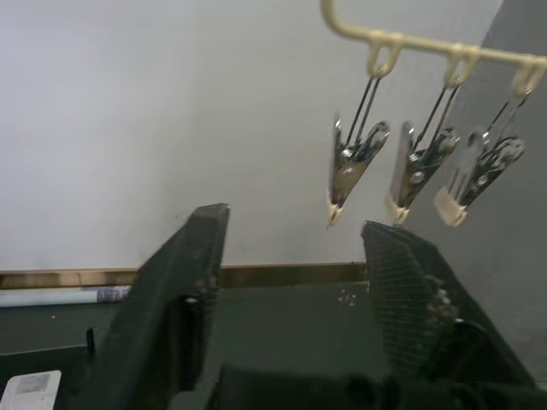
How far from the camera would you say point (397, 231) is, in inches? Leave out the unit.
3.6
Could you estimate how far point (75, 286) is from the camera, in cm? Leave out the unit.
81.2
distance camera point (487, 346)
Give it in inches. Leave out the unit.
2.4
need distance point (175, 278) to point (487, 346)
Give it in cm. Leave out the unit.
6.0
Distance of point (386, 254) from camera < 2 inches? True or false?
False
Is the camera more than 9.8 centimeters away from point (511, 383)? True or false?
False
